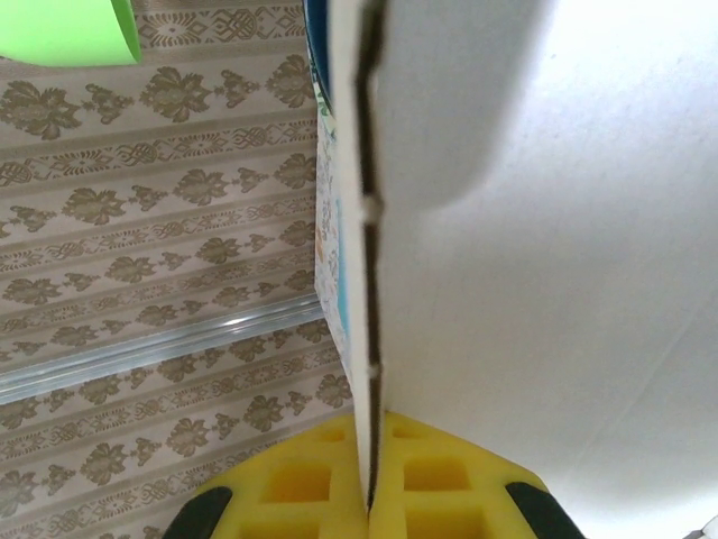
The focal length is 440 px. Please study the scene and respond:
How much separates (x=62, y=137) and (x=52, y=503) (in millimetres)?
584

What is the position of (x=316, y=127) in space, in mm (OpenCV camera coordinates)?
(-60, -187, 578)

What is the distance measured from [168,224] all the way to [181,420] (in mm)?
372

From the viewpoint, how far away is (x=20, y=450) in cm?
72.8

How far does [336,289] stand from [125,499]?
48.5 cm

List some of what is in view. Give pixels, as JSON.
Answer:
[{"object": "raised white panel", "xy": [539, 226]}]

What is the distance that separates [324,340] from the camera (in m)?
0.897

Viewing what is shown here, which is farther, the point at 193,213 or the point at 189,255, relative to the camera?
the point at 189,255

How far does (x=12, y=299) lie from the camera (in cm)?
63.5

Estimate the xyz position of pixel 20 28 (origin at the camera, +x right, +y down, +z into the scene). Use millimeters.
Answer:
(-195, -137, 248)

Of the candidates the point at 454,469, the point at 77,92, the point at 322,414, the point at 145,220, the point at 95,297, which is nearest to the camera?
the point at 454,469

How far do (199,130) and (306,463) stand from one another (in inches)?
20.80

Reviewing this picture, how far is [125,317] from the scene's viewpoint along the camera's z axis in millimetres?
760

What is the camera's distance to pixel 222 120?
525 mm

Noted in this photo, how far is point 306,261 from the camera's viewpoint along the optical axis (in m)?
0.814

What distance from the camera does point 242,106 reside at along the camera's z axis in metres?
0.517

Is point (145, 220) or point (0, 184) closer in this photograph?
point (0, 184)

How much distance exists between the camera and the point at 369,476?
6.6 centimetres
